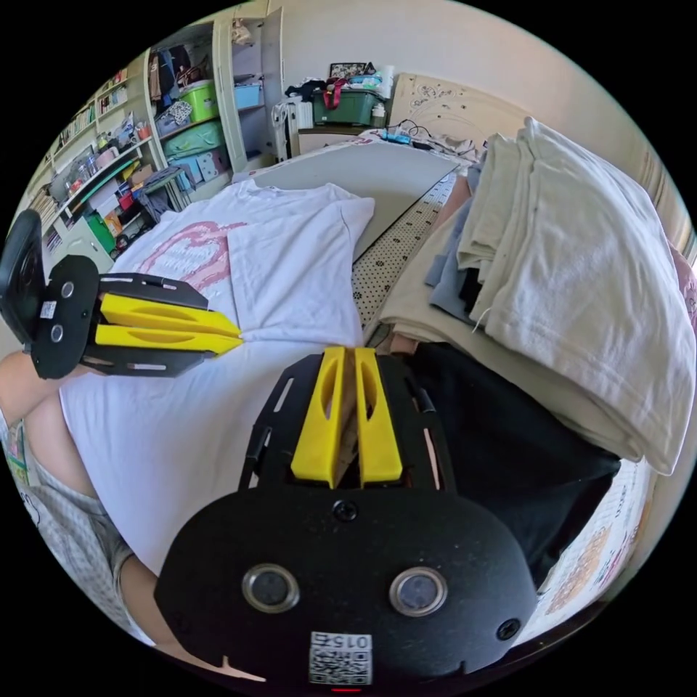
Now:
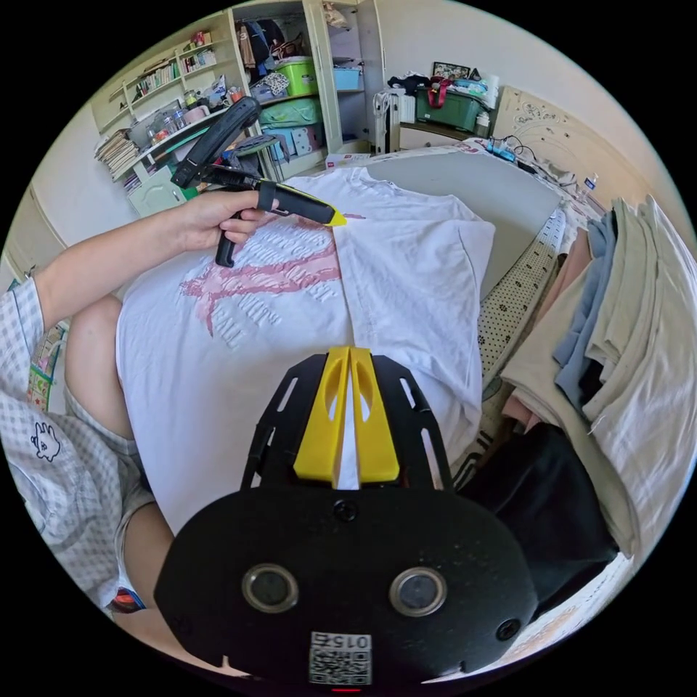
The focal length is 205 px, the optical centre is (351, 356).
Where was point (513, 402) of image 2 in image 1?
[397, 338]
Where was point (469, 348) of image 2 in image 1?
[348, 304]
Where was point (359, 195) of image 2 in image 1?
[244, 205]
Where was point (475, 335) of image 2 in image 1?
[351, 293]
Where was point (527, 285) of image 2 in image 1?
[407, 239]
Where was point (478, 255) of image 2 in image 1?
[355, 227]
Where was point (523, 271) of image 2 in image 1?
[403, 228]
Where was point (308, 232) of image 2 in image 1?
[197, 249]
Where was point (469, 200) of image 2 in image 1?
[349, 184]
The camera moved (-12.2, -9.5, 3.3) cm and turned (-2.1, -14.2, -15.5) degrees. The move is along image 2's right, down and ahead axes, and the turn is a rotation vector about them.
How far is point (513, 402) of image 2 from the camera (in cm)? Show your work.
Same point in image 1: (397, 338)
Lens distortion: too large to triangulate
Estimated depth: about 30.6 cm
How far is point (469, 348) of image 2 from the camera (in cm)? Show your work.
Same point in image 1: (348, 304)
Lens distortion: too large to triangulate
Estimated depth: about 37.5 cm
